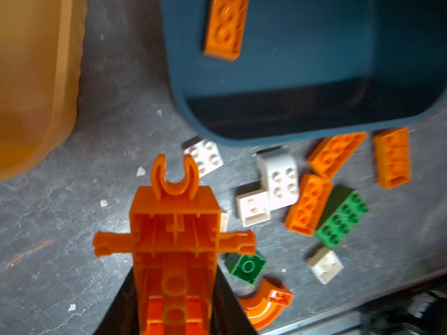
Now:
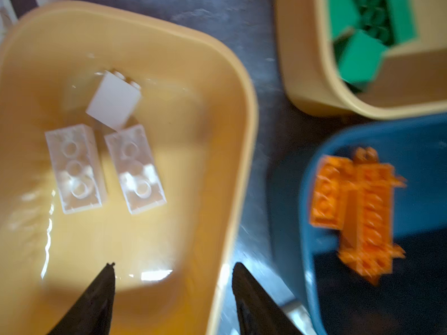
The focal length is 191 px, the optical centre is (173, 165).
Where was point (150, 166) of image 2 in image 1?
out of view
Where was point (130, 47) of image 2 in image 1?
out of view
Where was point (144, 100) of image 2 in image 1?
out of view
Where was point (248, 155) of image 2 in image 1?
out of view
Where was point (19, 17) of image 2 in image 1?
out of view
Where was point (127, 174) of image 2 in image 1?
out of view
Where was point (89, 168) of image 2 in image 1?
out of view
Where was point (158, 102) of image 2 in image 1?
out of view
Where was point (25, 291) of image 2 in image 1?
out of view
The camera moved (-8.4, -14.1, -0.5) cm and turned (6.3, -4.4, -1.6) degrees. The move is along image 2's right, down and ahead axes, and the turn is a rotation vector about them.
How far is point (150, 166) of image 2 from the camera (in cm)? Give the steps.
Match in image 1: out of view, so can't triangulate
Estimated depth ≈ 15.9 cm
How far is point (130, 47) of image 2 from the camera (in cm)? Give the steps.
Match in image 1: out of view, so can't triangulate
Estimated depth ≈ 13.8 cm
